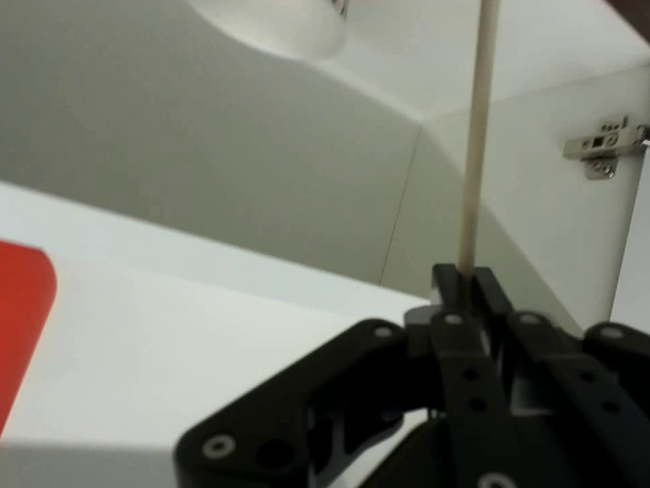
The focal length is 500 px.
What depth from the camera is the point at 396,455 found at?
0.084m

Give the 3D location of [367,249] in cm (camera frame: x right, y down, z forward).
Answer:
(5.4, 0.7, 61.3)

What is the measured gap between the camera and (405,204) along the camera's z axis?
62.1 centimetres

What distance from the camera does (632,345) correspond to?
10.9 cm

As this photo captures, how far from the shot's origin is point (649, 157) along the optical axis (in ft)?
1.177

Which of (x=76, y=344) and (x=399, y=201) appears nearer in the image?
(x=76, y=344)

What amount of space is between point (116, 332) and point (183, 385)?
90mm

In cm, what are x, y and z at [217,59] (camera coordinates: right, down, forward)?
(-10.8, -18.5, 51.3)

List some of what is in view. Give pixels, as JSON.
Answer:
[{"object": "stick", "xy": [478, 136]}]

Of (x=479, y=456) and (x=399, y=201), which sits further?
(x=399, y=201)

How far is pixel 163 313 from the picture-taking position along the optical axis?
48.4 cm

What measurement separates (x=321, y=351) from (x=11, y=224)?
0.462 feet

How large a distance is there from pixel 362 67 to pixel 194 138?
19.8 cm

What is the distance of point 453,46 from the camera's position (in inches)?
17.94

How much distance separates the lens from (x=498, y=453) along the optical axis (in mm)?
72

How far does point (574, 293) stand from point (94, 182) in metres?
0.430

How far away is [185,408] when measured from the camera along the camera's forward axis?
1.704 feet

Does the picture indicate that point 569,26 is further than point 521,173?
No
